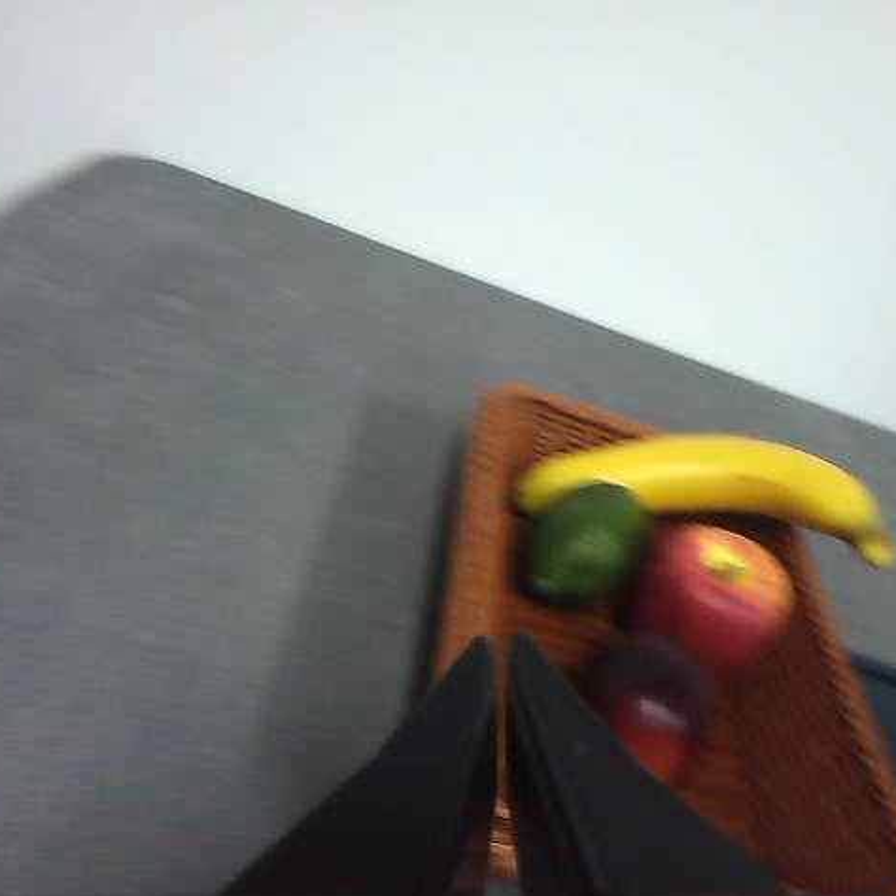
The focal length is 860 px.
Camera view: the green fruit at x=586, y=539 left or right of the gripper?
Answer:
From what I can see, right.
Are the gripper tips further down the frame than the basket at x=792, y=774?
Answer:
No.
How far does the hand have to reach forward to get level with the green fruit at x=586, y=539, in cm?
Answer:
Approximately 26.9 cm.
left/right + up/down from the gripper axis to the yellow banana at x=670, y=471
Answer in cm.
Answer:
It's 9.2 cm right and 10.4 cm down in the gripper's frame.
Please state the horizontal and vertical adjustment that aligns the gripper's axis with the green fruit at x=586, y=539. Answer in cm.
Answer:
The alignment correction needed for the green fruit at x=586, y=539 in the gripper's frame is 4.0 cm right and 11.2 cm down.
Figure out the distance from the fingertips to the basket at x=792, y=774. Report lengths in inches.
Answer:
Looks like 12.2 in.
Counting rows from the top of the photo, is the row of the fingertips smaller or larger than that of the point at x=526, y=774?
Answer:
The row number is smaller for the fingertips.
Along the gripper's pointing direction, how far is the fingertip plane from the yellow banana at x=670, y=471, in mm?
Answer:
Something like 336 mm.
